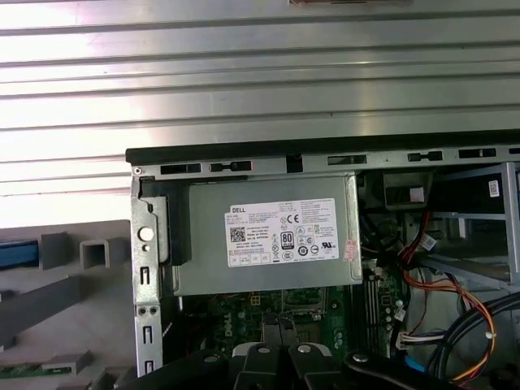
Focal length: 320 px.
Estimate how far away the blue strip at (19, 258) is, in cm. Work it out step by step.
Physical size: about 2.5 cm
Edge pixels: (18, 242), (20, 267)
Size in pixels = sqrt((20 - 18)^2 + (267 - 242)^2) = 25 px
Depth = focal length * physical size / size in pixels = 320 * 2.5 / 25 = 32.0 cm
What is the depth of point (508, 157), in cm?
21.9
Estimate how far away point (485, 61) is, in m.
0.392
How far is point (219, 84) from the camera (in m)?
0.384
